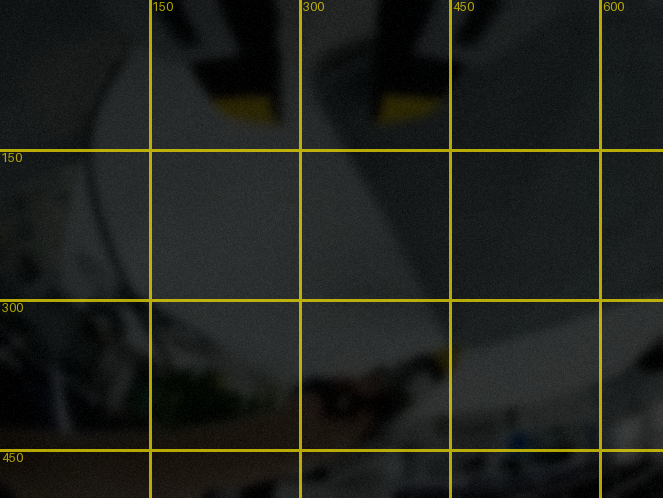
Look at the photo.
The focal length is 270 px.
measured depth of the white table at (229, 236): 258 mm.
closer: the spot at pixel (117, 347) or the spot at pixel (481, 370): The spot at pixel (481, 370).
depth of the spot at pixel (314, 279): 284 mm.
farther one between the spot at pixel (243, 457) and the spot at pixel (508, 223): The spot at pixel (508, 223).
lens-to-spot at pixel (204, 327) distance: 499 mm.
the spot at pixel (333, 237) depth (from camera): 232 mm.
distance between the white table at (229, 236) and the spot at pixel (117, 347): 6765 mm.
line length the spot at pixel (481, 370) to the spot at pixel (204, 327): 557 mm.
